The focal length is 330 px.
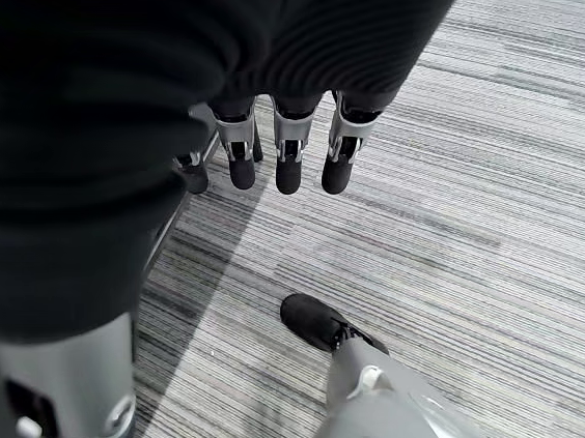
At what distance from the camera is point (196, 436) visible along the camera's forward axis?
1.584 ft

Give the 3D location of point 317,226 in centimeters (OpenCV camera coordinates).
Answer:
(4.5, 1.4, 59.3)

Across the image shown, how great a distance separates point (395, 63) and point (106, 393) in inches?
4.04

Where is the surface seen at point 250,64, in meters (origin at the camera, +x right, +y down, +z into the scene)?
(-0.010, -0.034, 0.074)

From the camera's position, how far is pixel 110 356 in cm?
6.5

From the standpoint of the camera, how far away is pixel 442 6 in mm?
73

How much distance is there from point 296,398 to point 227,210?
345 millimetres

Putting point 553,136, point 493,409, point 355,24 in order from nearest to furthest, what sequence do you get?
1. point 355,24
2. point 493,409
3. point 553,136

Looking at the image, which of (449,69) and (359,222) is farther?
(449,69)

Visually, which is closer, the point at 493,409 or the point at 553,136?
the point at 493,409

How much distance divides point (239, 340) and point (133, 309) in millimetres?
499

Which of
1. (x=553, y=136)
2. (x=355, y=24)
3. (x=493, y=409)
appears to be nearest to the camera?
(x=355, y=24)

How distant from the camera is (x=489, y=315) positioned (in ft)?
1.71

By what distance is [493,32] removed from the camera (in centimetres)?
70.9

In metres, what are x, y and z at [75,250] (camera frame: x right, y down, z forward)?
(-0.037, 0.005, 0.052)

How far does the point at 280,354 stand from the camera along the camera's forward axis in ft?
1.70

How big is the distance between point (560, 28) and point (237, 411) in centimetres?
93.0

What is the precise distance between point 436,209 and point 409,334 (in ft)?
0.72

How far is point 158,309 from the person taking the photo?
559 mm

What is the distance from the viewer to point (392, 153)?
24.95 inches

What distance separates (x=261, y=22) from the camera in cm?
6.3

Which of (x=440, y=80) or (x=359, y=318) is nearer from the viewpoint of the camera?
(x=359, y=318)

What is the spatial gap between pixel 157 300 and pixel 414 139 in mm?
560
